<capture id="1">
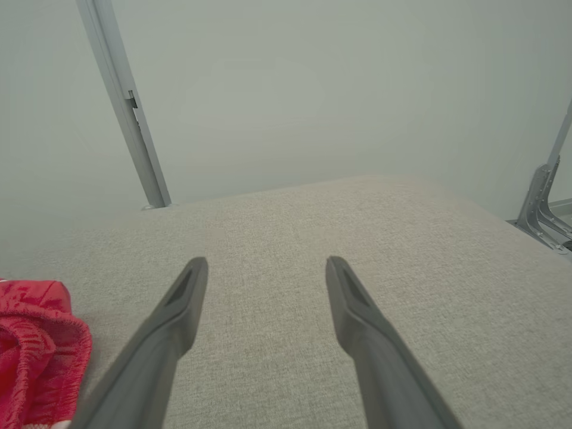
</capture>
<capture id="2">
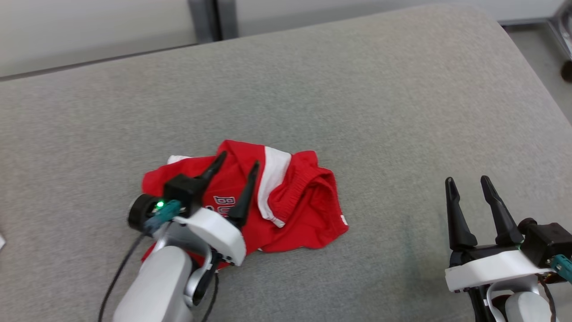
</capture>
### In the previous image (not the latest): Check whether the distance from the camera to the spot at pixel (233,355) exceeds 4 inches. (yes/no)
Yes.

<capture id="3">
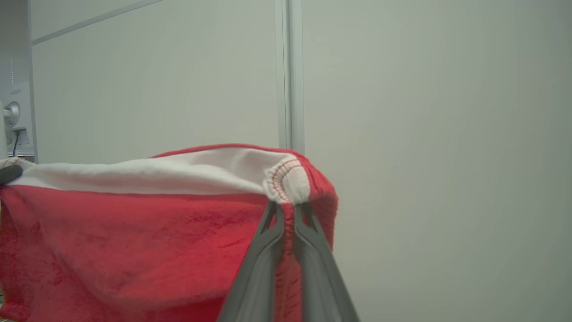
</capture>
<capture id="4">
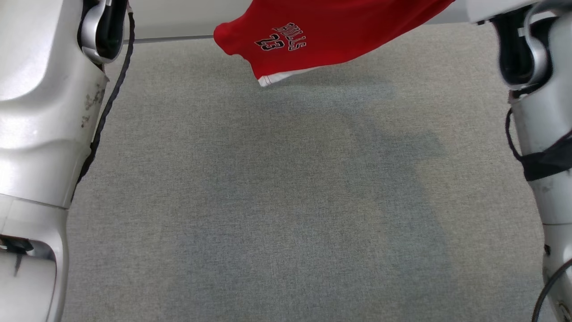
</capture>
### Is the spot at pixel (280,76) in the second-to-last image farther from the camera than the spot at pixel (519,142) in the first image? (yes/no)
No.

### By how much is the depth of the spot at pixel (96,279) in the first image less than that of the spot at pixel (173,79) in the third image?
14.3 inches.

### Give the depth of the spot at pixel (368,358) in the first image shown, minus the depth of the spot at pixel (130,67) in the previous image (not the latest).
-23.7 inches.

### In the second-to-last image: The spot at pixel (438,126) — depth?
Approximately 17.3 inches.

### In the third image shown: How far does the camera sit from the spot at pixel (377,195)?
Approximately 19.0 inches.

